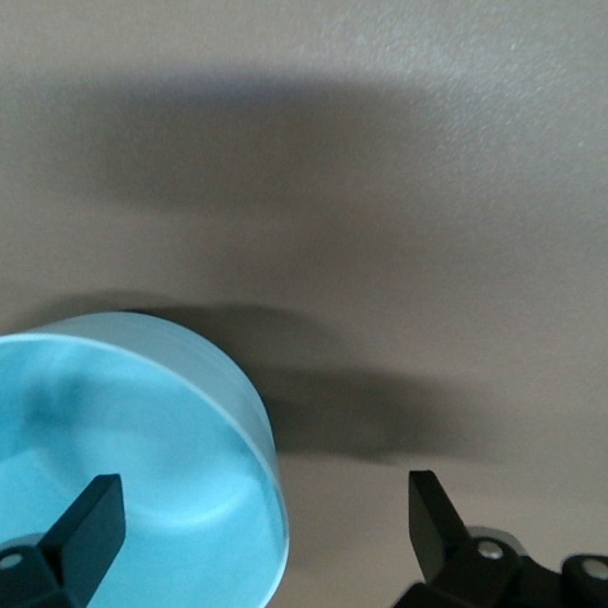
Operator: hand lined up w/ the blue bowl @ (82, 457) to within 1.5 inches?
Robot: No.
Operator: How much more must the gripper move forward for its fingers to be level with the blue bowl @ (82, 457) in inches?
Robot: Roughly 1 inch ahead of the tips.
